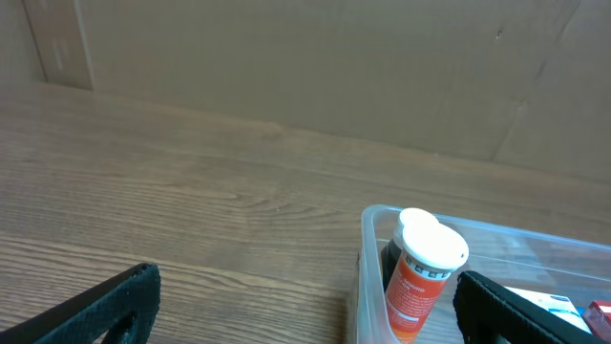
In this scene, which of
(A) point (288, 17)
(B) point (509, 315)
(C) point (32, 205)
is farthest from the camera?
(A) point (288, 17)

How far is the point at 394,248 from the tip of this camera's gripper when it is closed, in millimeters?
153

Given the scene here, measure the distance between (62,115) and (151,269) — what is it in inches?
21.77

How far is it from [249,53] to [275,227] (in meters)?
0.339

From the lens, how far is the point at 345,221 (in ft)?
1.282

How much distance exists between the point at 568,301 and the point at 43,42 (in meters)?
0.846

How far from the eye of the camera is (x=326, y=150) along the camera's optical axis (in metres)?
0.551

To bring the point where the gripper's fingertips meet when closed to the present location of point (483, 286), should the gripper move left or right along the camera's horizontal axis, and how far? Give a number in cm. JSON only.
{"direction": "right", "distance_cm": 4.8}

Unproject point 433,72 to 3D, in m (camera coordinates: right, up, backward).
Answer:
(0.224, 0.179, -0.547)

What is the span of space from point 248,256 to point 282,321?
78 millimetres

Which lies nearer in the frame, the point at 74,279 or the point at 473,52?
the point at 74,279

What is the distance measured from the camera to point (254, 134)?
55.6 cm

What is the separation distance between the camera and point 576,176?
2.090ft

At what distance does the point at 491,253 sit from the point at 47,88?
75.8cm

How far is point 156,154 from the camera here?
0.449 m

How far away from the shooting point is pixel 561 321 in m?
0.064

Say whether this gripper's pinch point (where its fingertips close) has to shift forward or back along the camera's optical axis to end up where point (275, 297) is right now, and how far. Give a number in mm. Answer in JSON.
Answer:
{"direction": "forward", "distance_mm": 185}

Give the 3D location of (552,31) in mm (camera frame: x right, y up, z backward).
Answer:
(403, 233, -504)

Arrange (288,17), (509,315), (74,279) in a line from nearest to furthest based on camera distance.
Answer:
(509,315), (74,279), (288,17)

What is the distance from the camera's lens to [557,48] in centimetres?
51.6

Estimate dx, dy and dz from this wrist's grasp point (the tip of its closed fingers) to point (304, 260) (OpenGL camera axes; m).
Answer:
(-0.002, -0.058, -0.229)

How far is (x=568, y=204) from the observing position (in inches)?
20.78

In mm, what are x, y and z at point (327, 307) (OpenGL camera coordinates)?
(19, -122, -281)

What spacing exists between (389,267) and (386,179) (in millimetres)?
284

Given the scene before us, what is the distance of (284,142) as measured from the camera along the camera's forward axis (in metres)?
0.550

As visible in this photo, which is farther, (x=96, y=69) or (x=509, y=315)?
(x=96, y=69)

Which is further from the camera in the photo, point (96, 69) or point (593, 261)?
point (96, 69)
